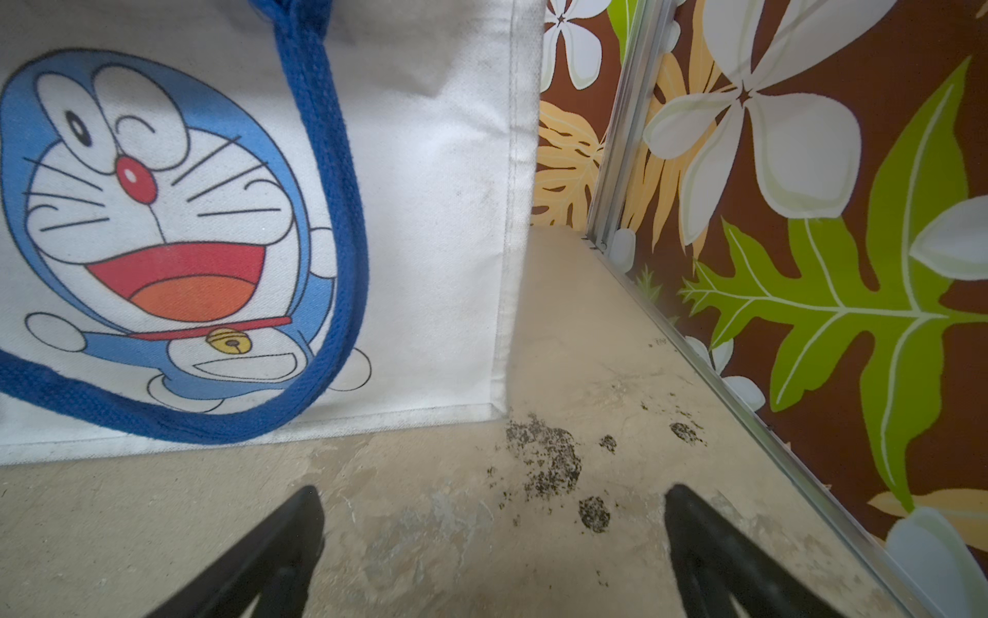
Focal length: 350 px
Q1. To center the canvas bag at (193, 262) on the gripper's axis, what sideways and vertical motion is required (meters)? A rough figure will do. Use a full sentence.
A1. The in-plane displacement from the gripper axis to the canvas bag at (193, 262) amounts to 0.13 m to the left and 0.04 m up.

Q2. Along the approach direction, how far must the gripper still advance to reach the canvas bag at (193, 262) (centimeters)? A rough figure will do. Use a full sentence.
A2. Depth-wise, along the approach, the canvas bag at (193, 262) lies in front of the fingers by 8 cm.

